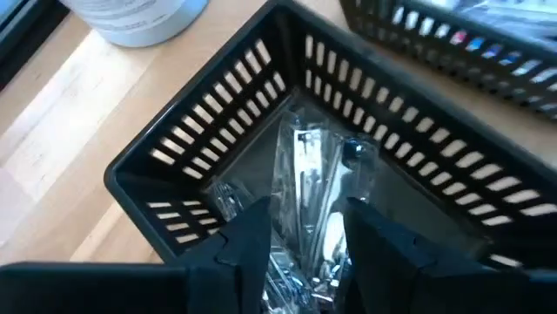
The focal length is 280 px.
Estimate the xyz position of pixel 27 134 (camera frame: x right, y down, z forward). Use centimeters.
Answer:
(-18.5, -1.8, 20.3)

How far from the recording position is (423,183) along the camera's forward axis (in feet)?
0.455

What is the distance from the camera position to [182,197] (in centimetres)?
14.5

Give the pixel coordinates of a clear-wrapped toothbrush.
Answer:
(318, 175)

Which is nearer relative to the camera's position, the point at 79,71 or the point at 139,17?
the point at 139,17

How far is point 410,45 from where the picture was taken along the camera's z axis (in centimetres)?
14.6

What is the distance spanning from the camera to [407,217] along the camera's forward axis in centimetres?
13.9

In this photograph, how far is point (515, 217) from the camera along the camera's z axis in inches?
4.32

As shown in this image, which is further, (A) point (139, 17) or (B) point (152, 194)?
(A) point (139, 17)

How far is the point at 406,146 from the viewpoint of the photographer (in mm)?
130

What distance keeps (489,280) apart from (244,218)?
6.0 cm

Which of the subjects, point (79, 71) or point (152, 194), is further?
point (79, 71)

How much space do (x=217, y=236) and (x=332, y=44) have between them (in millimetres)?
91

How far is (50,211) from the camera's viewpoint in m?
0.184

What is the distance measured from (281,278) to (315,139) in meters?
0.068

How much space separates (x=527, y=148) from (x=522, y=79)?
1.58 inches

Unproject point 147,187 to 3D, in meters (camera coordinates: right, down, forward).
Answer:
(-0.061, 0.012, 0.128)

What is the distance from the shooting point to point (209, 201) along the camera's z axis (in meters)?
0.159
